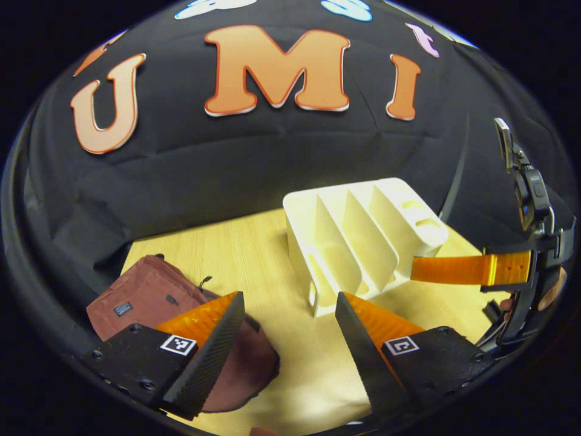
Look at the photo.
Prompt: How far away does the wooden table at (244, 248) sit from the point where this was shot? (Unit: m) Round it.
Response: Roughly 0.55 m

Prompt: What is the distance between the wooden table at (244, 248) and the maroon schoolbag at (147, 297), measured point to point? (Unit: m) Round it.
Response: Roughly 0.32 m

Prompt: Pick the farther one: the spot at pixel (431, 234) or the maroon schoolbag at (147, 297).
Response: The spot at pixel (431, 234)

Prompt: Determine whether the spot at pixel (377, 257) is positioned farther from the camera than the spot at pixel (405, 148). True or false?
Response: False

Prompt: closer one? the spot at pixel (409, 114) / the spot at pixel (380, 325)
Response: The spot at pixel (380, 325)

